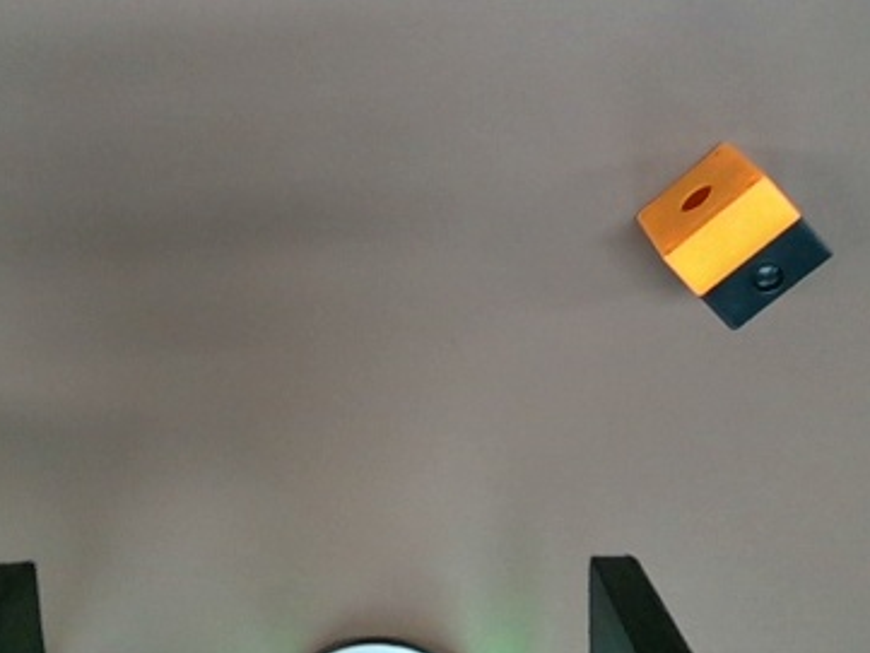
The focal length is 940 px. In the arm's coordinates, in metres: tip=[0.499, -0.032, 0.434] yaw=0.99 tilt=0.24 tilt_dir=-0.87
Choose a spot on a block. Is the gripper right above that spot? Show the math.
Block: at (726, 230)
Going straight down, the gripper lands at: (399, 91)
Offset right in the image: about 0.185 m
Offset up in the image: about -0.064 m
Image right, in the arm's axes = (cos(yaw), sin(yaw)) = (cos(0.99), sin(0.99)) = (0.549, 0.836)
Image up, in the arm's axes = (-sin(yaw), cos(yaw)) = (-0.836, 0.549)
Move = offset right * image right + offset up * image up = 0.185 * (0.549, 0.836) + (-0.064) * (-0.836, 0.549) = (0.155, 0.120) m
New position = tip + move = (0.499, -0.032) + (0.155, 0.120) = (0.654, 0.088) m
Length of the move = sqrt(0.155^2 + 0.120^2) = 0.196 m
Lined up (within 0.02 m)? 0.196 >= 0.02, so no
